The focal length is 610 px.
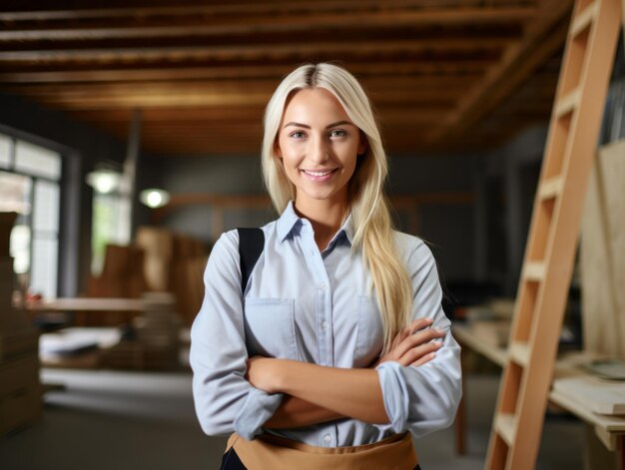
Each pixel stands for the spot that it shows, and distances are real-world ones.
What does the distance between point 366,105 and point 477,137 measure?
9182 mm

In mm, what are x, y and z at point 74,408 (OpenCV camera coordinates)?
(-799, 583, 2035)

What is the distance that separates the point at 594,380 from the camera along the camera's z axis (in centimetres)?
205

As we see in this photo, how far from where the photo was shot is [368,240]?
3.87 ft

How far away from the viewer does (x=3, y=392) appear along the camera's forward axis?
158 centimetres

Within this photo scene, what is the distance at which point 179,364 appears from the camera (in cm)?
474

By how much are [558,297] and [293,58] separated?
4054mm

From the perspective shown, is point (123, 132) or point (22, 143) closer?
point (22, 143)

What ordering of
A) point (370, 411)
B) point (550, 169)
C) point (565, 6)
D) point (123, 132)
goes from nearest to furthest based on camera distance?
point (370, 411), point (550, 169), point (565, 6), point (123, 132)

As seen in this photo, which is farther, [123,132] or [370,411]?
[123,132]

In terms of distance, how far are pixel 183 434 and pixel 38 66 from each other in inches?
65.6

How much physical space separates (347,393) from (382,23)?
387 cm

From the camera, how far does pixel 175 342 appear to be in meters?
5.41

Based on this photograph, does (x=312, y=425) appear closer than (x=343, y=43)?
Yes

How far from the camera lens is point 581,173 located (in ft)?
7.19

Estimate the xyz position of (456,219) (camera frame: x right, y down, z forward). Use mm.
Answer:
(2753, -305, 11578)

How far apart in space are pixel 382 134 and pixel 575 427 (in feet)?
11.2

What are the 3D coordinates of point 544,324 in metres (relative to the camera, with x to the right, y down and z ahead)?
(0.84, 0.32, 2.19)

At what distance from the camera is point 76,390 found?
2.21 metres

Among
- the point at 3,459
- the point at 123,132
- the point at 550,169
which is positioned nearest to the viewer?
the point at 3,459

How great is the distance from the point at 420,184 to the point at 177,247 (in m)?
5.17

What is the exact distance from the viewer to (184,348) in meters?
6.68

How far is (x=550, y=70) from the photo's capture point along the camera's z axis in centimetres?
589
